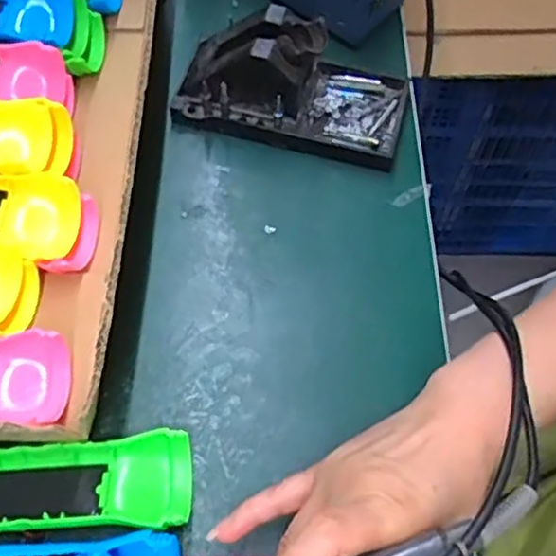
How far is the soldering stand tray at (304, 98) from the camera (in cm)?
45.1
